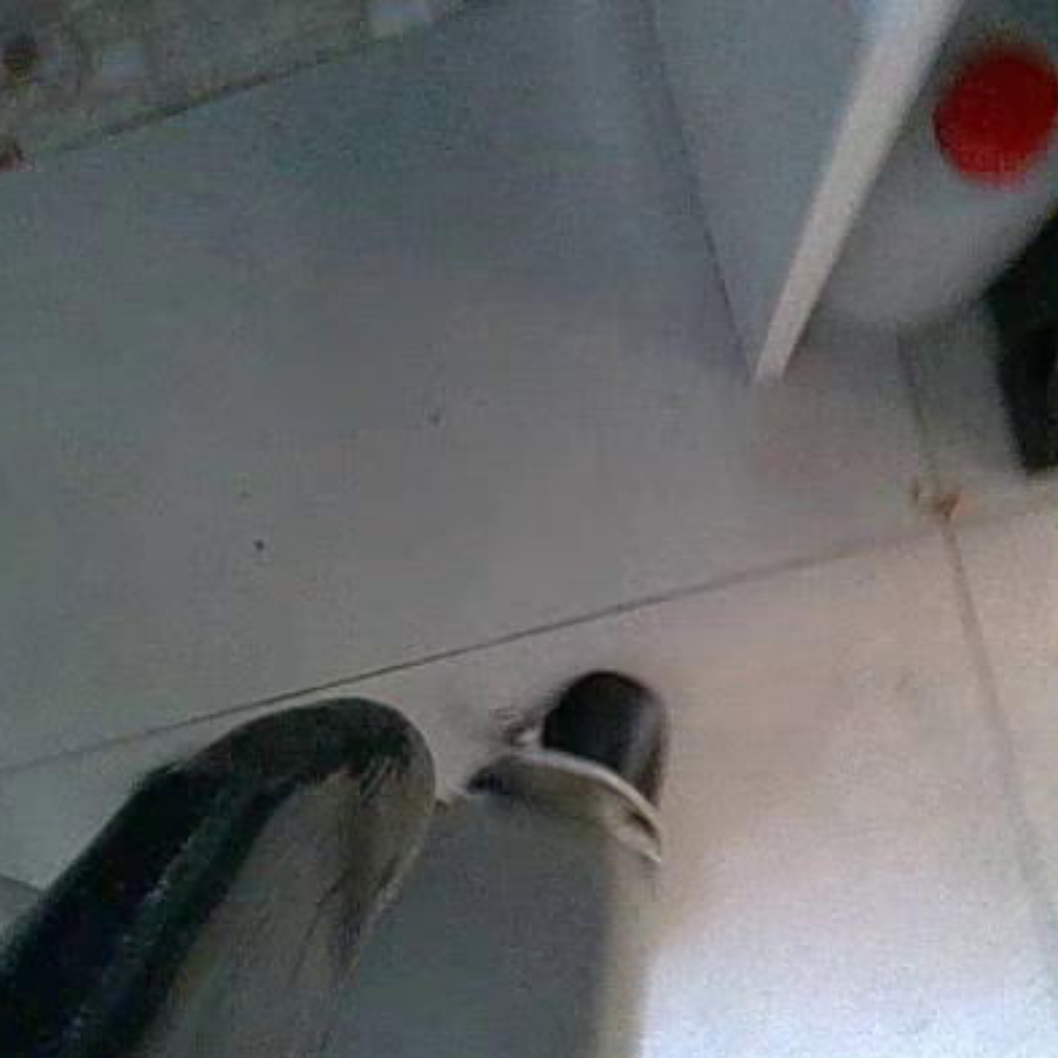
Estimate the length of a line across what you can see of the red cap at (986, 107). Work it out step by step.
Physical size ≈ 4.5 cm
Endpoints: (944, 89), (1050, 135)
Apparent size = √((1050 - 944)² + (135 - 89)²) = 116 px
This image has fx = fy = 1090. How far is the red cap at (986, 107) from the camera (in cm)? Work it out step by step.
Depth = focal length · physical size / apparent size = 1090 · 4.5 / 116 = 42.3 cm
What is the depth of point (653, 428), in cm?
63.9
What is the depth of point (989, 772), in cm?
64.5
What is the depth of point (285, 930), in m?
0.075
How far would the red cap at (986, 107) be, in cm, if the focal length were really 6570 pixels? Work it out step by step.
Depth = focal length · physical size / apparent size = 6570 · 4.5 / 116 = 254.9 cm
